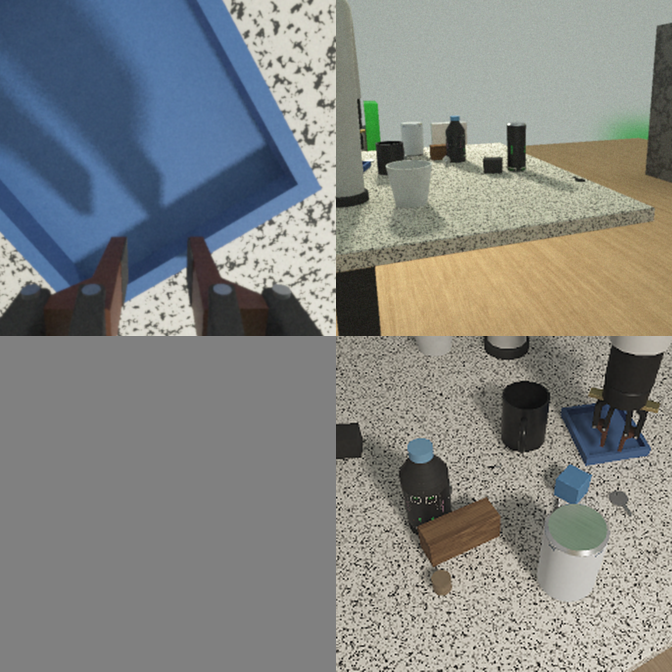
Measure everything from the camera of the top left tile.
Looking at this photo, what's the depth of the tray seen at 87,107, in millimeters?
124 mm.
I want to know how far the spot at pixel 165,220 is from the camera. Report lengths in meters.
0.137 m.
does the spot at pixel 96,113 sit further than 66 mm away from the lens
Yes.
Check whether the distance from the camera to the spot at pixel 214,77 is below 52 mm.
No.
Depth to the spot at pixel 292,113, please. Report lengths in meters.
0.130 m.
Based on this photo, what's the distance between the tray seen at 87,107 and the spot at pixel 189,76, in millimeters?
39 mm.
